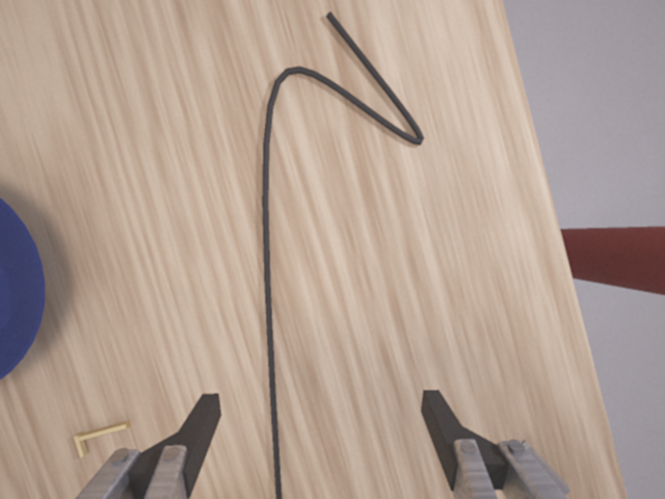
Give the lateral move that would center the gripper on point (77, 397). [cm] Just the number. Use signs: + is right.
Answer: -18.7
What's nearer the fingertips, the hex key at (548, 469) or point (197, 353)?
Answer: point (197, 353)
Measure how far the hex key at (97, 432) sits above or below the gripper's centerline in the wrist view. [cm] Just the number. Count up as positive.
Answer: -10.7
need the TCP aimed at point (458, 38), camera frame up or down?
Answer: up
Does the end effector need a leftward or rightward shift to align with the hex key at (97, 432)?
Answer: left
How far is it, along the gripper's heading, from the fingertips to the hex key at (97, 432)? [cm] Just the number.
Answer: 8.8
